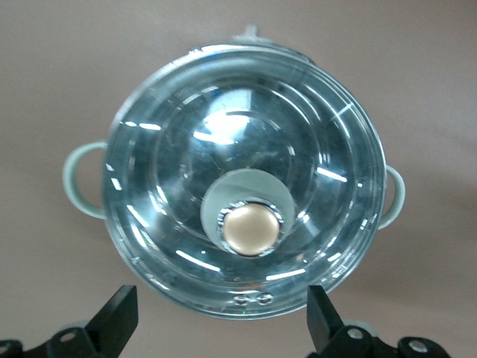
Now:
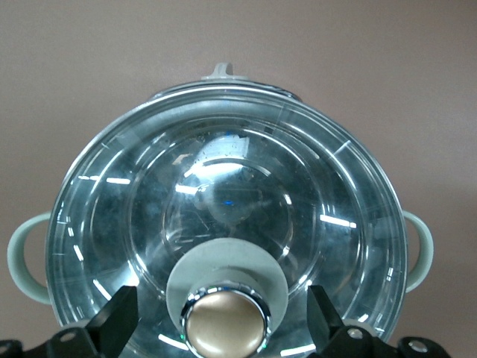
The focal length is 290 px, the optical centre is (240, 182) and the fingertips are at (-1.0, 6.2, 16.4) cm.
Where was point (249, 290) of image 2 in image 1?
[269, 204]
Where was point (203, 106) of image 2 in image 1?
[230, 64]
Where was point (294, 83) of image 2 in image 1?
[305, 49]
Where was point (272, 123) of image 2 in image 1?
[287, 83]
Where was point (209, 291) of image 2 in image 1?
[240, 204]
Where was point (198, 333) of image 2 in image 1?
[231, 234]
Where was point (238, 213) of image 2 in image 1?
[248, 160]
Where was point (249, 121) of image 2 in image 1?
[265, 80]
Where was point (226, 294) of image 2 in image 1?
[252, 207]
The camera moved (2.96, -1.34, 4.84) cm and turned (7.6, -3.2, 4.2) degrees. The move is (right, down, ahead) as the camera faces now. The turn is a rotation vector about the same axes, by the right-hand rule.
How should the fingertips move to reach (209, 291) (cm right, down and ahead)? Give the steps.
Same point in image 1: (240, 204)
Lens distortion: small
With the camera's turn undone = (240, 204) rotated by (-7.6, 3.2, -4.2) degrees = (259, 243)
Disparity in x = 259 - 209 = 50 px
Pixels from centre = 259 - 240 = 19 px
Depth = (focal length * move right - pixels from centre * move ahead) / disparity = (290 * 2.96 - 19 * 4.84) / 50 = (858.4 - 91.96) / 50 = 766.44 / 50 = 15.3 cm
Right of the camera = (x - centre x) * depth / focal length = (209 - 240) * 15.3 / 290 = -1.6 cm
Down from the camera = (y - centre y) * depth / focal length = (291 - 182) * 15.3 / 290 = 5.8 cm
From the fingertips = (right, down, depth) - fingertips = (-1.6, 5.8, 15.3) - (-1.0, 6.2, 16.4) = (-0.6, -0.4, -1.1) cm
Is that point where the fingertips would close? yes
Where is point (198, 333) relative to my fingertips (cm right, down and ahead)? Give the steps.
Same point in image 1: (231, 234)
Lens distortion: small
With the camera's turn undone = (231, 234) rotated by (-7.6, 3.2, -4.2) degrees = (253, 275)
Disparity in y = 275 - 333 = -58 px
Pixels from centre = 275 - 182 = 93 px
Depth = (focal length * move down - pixels from centre * move ahead) / disparity = (290 * (-1.34) - 93 * 4.84) / (-58) = (-388.6 - 450.12) / (-58) = -838.72 / (-58) = 14.5 cm
Right of the camera = (x - centre x) * depth / focal length = (198 - 240) * 14.5 / 290 = -2.1 cm
Down from the camera = (y - centre y) * depth / focal length = (333 - 182) * 14.5 / 290 = 7.5 cm
From the fingertips = (right, down, depth) - fingertips = (-2.1, 7.5, 14.5) - (-1.0, 6.2, 16.4) = (-1.1, 1.3, -1.9) cm
Is that point where the fingertips would close? maybe
